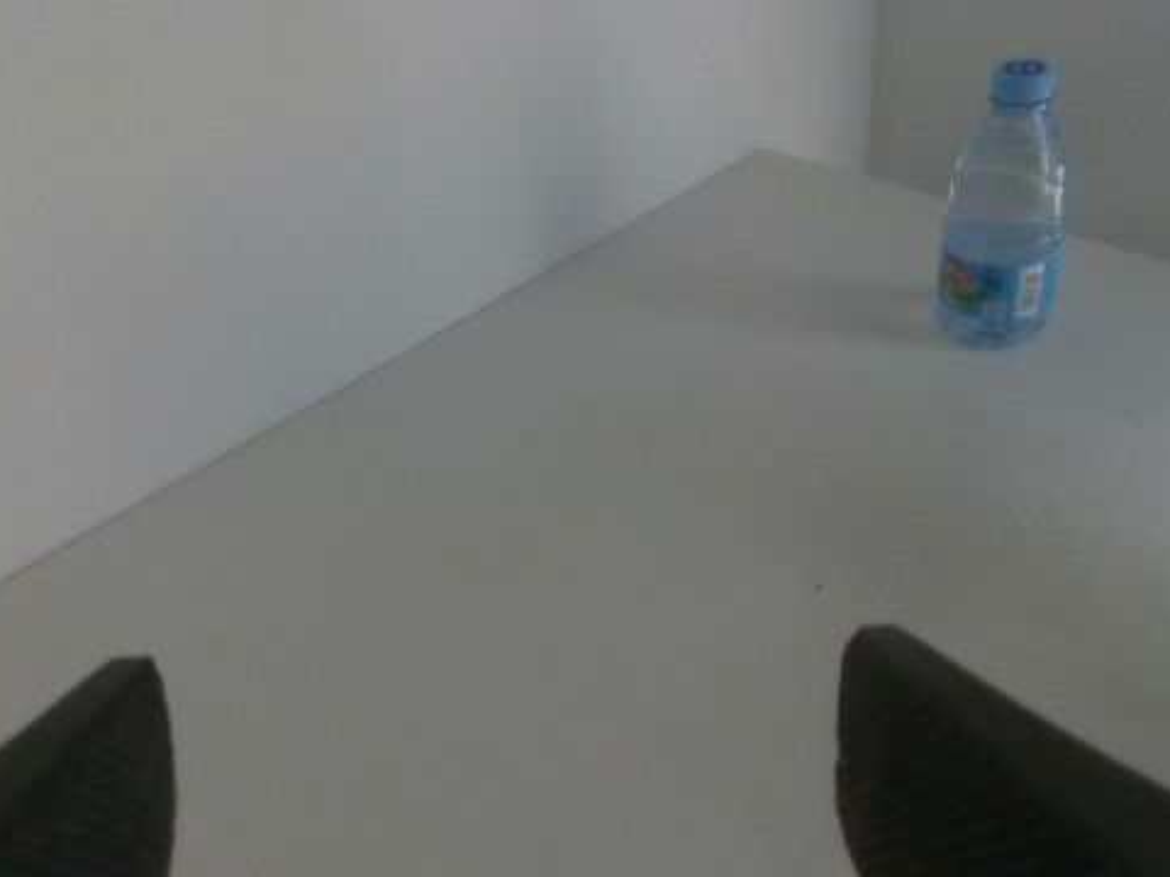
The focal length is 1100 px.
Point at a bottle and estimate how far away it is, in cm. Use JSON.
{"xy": [1003, 235], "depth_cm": 61.7}
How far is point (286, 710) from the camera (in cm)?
55.0
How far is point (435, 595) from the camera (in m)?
0.59
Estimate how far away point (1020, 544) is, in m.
0.54
